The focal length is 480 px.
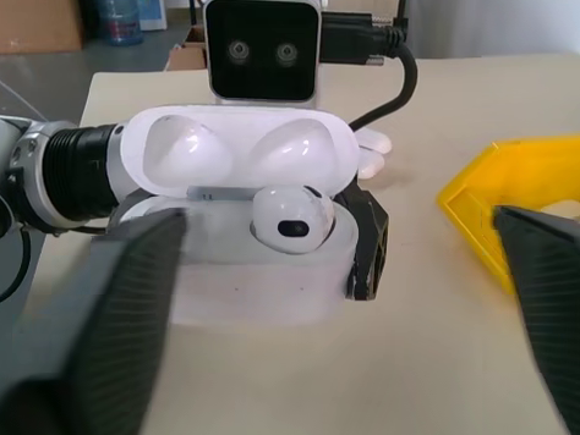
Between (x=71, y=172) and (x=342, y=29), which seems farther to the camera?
(x=71, y=172)

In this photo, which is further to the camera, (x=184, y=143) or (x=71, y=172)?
(x=71, y=172)

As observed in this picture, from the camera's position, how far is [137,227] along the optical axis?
0.284 ft

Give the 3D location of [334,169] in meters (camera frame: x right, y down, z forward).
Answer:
(0.014, -0.015, 0.148)

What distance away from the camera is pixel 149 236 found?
0.085 meters

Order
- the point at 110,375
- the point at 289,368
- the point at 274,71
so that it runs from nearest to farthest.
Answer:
the point at 110,375 < the point at 274,71 < the point at 289,368

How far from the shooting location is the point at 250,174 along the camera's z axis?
146 millimetres

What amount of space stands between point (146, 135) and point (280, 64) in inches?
2.81

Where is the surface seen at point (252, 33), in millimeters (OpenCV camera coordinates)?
(-14, -69, 179)

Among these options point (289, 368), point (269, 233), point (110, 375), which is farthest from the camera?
point (289, 368)

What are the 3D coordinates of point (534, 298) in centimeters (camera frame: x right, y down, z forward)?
(4.4, 1.5, 8.5)

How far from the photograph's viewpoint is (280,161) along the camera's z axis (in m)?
0.147

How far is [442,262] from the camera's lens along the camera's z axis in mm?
374

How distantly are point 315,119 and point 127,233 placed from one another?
0.083 metres

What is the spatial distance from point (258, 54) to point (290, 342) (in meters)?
0.187

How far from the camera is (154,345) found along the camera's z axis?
0.085m

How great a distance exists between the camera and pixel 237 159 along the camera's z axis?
0.145m

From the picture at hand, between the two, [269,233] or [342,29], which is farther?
[342,29]

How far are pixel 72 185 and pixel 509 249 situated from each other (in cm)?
27.2

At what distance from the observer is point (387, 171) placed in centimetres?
48.5

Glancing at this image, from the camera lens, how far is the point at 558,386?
7.7 centimetres

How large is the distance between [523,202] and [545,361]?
0.359 metres

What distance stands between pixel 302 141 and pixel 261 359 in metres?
0.184
